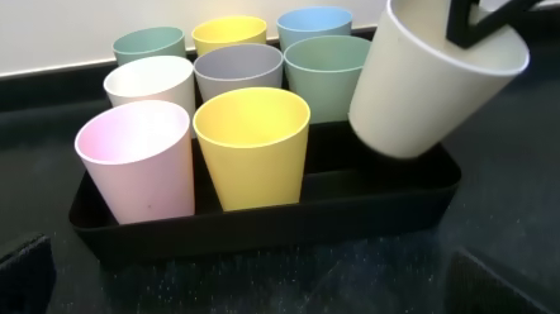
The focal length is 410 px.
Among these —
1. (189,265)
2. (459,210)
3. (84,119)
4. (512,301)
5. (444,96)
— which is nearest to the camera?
(512,301)

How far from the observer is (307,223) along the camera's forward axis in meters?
0.271

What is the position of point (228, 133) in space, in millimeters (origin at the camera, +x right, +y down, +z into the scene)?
(-37, -17, 292)

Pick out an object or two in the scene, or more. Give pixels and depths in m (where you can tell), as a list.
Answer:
- mint cup [328, 69]
- black tray [261, 219]: 0.263 m

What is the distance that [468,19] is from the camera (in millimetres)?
237

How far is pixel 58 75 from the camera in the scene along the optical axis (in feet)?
1.461

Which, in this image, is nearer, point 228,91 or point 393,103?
point 393,103

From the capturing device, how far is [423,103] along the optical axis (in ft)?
0.712

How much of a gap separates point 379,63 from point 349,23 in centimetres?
17.8

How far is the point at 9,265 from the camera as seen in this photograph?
8.5 centimetres

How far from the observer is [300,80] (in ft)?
1.043

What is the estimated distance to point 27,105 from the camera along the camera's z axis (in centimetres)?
45.8

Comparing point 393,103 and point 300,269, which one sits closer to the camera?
point 393,103

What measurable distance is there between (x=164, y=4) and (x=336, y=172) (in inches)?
10.38

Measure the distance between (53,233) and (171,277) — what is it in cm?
11.3

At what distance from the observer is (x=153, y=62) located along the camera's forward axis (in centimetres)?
34.4

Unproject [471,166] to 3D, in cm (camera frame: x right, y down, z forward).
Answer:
(15.2, 0.7, 35.0)

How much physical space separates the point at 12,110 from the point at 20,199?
0.180 m
